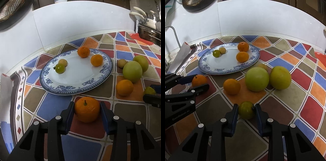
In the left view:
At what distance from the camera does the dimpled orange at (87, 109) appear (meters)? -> ~0.096 m
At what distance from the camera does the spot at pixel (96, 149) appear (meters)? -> ~0.077 m
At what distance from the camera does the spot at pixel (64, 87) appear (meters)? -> ~0.164 m
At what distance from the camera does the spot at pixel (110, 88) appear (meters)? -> ~0.151 m
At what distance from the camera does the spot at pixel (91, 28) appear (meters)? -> ~0.324 m
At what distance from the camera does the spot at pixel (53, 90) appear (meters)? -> ~0.160 m
